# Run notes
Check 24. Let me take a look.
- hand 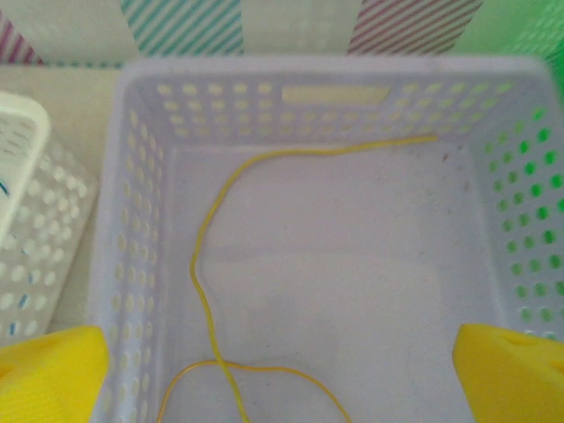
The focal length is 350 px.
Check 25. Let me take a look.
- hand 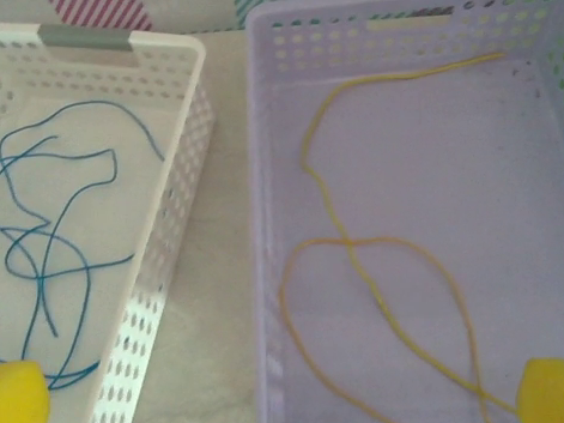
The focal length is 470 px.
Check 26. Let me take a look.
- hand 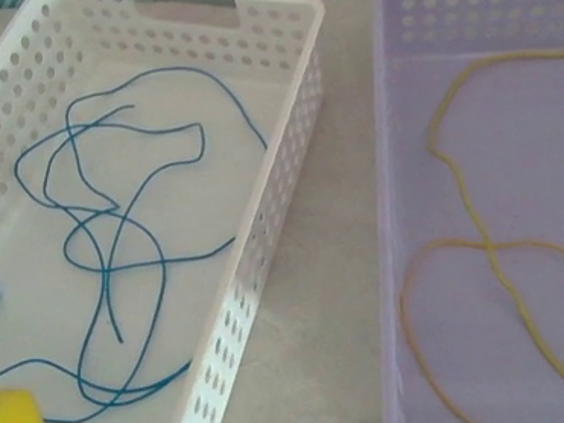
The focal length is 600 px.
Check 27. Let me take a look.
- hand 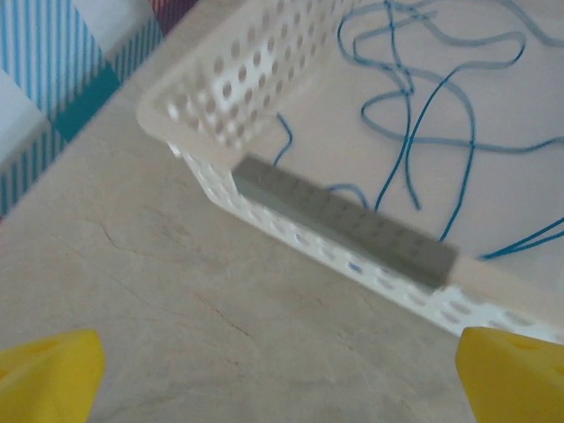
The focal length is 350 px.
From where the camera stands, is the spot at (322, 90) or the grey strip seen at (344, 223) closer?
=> The grey strip seen at (344, 223)
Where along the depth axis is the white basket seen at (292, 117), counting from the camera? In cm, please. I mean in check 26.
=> 34.6 cm
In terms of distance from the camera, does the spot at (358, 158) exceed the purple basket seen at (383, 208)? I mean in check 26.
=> Yes
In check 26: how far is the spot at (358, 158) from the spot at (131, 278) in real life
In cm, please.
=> 17.0 cm
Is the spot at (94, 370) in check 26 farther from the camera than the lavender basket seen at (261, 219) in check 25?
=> Yes
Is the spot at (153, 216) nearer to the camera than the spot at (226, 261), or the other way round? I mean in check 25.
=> The spot at (153, 216)
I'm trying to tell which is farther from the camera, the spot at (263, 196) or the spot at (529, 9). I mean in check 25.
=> The spot at (529, 9)
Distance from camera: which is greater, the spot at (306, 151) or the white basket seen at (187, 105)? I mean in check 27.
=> The spot at (306, 151)
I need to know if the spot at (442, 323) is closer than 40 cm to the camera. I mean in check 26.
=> Yes
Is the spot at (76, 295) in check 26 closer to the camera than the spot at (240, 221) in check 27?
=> No
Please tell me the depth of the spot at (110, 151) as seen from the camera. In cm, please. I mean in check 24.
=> 17.3 cm
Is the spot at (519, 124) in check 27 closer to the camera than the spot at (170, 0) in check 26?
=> Yes
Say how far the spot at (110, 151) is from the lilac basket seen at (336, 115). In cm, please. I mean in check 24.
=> 14.6 cm
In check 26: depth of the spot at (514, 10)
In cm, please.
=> 39.6 cm
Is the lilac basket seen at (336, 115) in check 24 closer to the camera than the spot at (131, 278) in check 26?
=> Yes
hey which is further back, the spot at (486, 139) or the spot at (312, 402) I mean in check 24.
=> The spot at (486, 139)
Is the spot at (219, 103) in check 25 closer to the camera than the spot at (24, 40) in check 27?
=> No
